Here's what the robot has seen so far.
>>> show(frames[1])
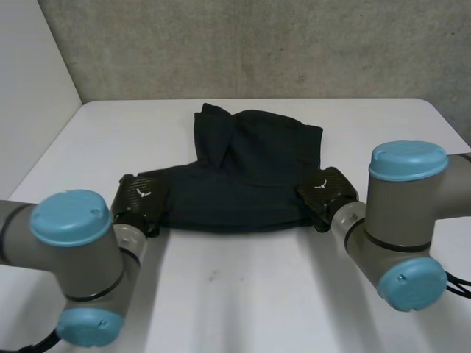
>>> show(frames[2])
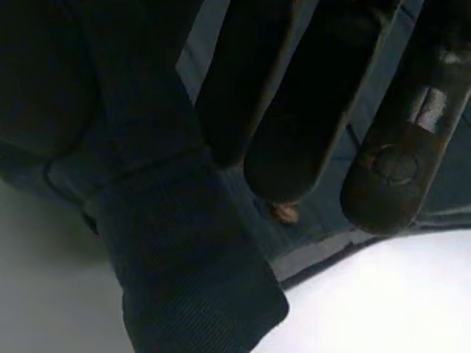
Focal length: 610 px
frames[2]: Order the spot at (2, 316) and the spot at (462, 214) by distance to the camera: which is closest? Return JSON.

{"estimate": "spot at (2, 316)"}

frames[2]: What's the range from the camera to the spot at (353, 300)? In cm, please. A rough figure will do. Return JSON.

{"estimate_cm": 26}

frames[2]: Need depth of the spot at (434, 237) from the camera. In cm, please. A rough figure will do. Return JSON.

{"estimate_cm": 37}

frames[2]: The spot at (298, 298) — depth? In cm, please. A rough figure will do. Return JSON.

{"estimate_cm": 24}

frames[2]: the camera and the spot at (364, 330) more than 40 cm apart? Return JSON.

{"estimate": false}

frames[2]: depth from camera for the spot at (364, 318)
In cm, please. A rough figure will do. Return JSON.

{"estimate_cm": 26}

